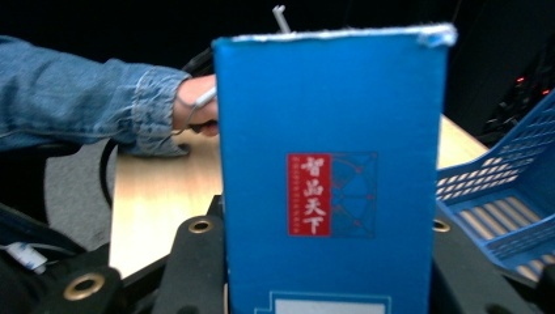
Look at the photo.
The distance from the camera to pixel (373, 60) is 5.0 cm.
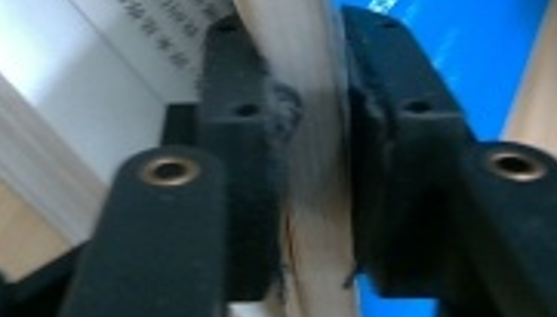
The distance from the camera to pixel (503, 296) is 6.3 cm.
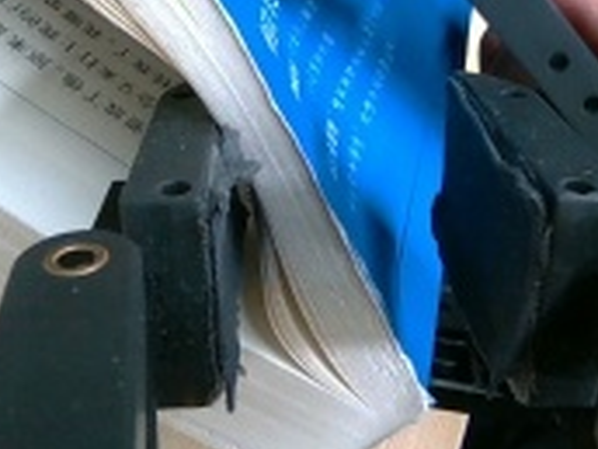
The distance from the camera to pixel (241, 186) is 9.3 cm.
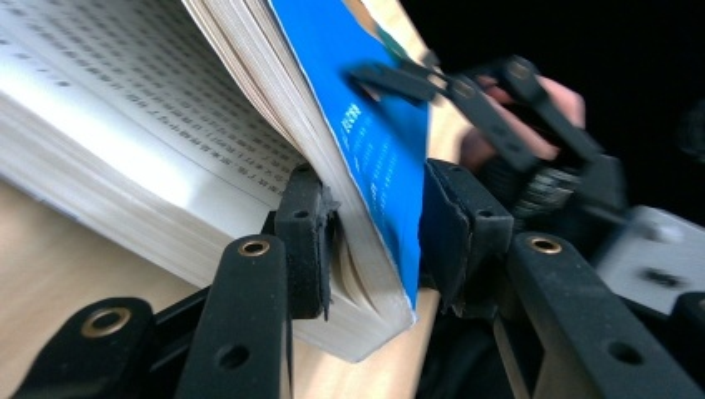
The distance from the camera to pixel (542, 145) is 15.8 cm.
